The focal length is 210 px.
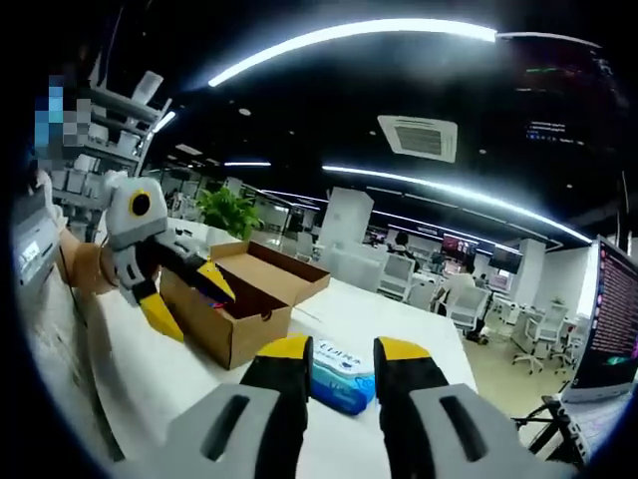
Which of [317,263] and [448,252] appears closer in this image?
[317,263]

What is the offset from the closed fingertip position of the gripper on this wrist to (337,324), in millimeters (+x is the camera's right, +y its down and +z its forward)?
(-8, 183, 448)

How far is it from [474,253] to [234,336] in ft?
11.141

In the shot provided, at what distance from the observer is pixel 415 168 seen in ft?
10.893

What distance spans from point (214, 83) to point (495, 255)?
197.98 inches

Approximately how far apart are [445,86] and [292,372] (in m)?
2.341

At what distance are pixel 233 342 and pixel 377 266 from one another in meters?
1.159

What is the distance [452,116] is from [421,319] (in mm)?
2212

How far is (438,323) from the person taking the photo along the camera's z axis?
2.688 feet

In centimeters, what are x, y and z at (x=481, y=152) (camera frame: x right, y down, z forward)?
(194.2, -120.6, 209.6)

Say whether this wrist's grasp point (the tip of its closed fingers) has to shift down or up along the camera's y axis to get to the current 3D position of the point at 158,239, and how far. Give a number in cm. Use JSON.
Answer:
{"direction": "up", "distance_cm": 5.8}

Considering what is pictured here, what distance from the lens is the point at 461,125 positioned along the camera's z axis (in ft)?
6.031

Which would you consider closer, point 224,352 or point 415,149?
point 224,352

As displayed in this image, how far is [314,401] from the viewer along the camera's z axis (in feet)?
0.810

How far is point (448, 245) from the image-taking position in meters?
3.049

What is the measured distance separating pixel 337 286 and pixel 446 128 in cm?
207.4

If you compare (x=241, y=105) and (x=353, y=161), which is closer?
(x=241, y=105)

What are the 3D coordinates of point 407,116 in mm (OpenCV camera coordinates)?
(800, -1426, 1951)

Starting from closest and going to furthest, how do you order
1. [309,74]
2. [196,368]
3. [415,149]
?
1. [196,368]
2. [309,74]
3. [415,149]

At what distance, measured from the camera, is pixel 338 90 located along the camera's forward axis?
6.563 feet

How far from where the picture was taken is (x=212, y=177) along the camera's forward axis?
506.1 centimetres

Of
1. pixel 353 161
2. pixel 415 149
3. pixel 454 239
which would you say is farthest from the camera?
pixel 353 161

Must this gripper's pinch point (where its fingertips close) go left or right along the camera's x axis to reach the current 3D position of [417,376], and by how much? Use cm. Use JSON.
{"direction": "right", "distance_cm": 2.0}

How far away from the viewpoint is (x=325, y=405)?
242 mm

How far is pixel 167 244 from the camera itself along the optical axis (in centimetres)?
16.8

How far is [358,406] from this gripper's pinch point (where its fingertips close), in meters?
0.204

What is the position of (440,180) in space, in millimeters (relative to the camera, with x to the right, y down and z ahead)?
(1900, -1144, 3376)
